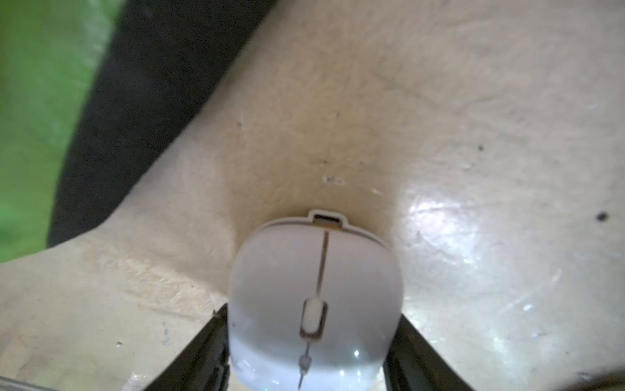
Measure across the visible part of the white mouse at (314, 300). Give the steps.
Physical size ≈ 5.6 cm
Endpoints: (229, 300), (401, 300)
Apparent size = 401 − 229 = 172 px
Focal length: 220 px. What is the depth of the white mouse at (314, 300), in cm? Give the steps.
Depth = focal length × physical size / apparent size = 220 × 5.6 / 172 = 7.2 cm
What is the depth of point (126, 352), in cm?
14.1
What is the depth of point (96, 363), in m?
0.155
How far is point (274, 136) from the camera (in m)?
0.063
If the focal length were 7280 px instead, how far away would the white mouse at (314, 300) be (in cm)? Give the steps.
Depth = focal length × physical size / apparent size = 7280 × 5.6 / 172 = 237.0 cm
